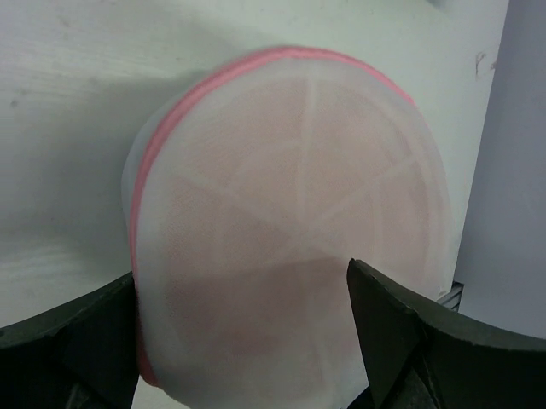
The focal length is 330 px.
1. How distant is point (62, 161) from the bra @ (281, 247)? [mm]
Best guess: 135 mm.
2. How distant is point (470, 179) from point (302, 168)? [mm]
Best guess: 628 mm.
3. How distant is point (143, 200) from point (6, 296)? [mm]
Best guess: 134 mm.
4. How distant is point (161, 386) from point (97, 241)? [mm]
Best guess: 117 mm.
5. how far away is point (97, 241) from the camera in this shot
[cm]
About 20.3 cm.
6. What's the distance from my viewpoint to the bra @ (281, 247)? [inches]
Around 5.4 in.
